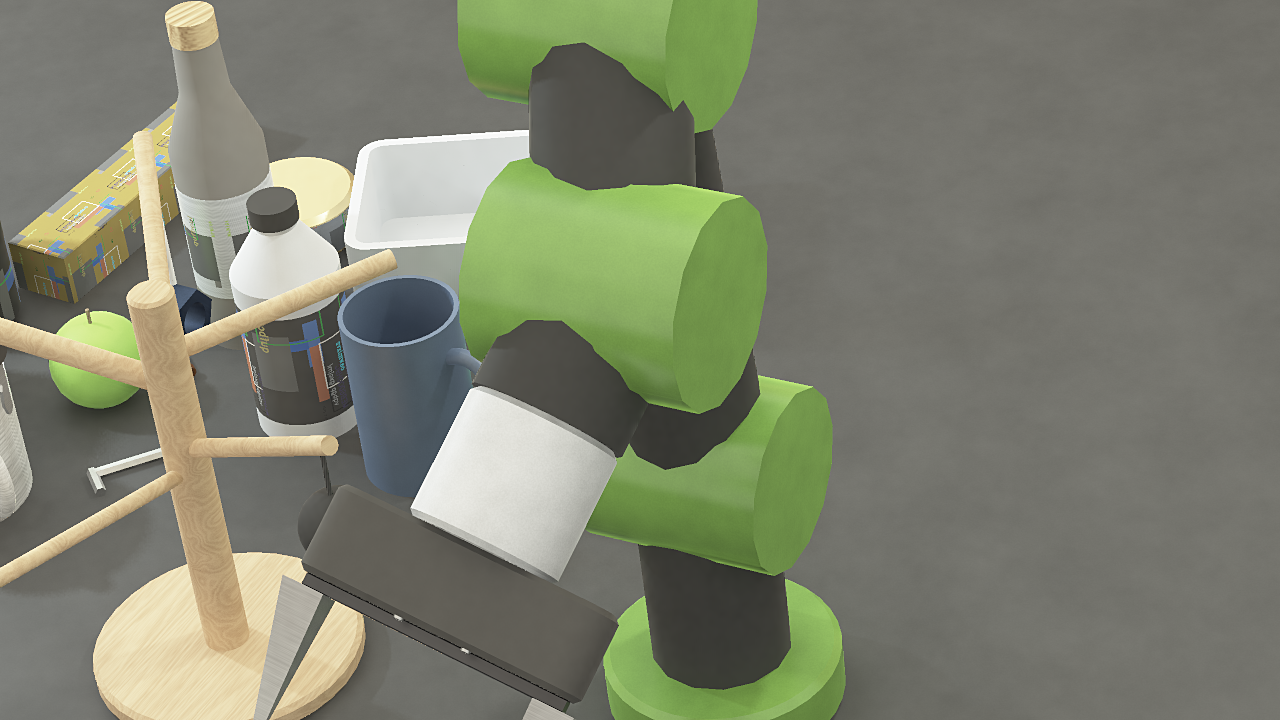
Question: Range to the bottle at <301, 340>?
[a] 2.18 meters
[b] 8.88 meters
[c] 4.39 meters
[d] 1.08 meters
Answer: [a]

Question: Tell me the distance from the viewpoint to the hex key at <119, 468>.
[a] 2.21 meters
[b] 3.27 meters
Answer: [a]

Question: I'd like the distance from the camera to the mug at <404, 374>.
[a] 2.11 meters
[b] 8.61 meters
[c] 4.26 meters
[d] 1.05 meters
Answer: [a]

